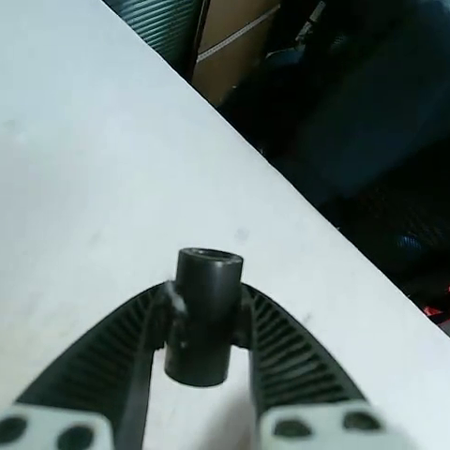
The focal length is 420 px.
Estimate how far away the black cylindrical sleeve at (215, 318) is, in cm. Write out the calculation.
Physical size ≈ 1.9 cm
Edges: (175, 317), (239, 319)
Size in the image = √((239 − 175)² + (319 − 317)²) = 64 px
Depth = focal length × physical size / size in the image = 420 × 1.9 / 64 = 12.5 cm
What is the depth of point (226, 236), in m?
0.427
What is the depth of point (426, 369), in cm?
44.8
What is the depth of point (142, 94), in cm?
46.3
